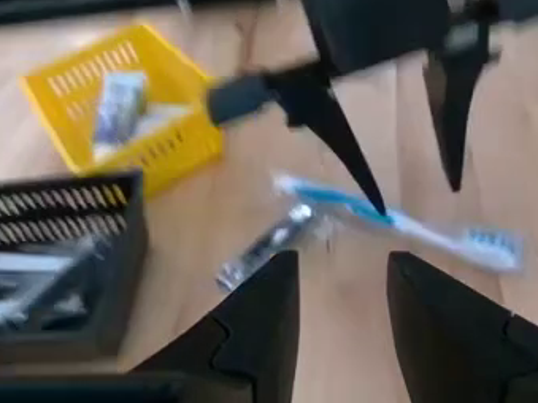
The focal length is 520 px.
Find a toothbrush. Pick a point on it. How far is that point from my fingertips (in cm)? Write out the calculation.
Where the fingertips would meet: pixel (347, 278), depth ≈ 11.0 cm
Toothbrush: pixel (488, 246), depth ≈ 28.8 cm
Ahead = object depth − fingertip depth = 28.8 − 11.0 = 17.8 cm
Right of the fingertips ≈ 9.6 cm
Down from the fingertips ≈ 1.3 cm
Distance = √(ahead² + right² + down²) = √(17.8² + 9.6² + 1.3²) = 20.3 cm
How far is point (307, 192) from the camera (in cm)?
34.1
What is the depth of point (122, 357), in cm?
28.6
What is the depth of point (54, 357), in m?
0.28
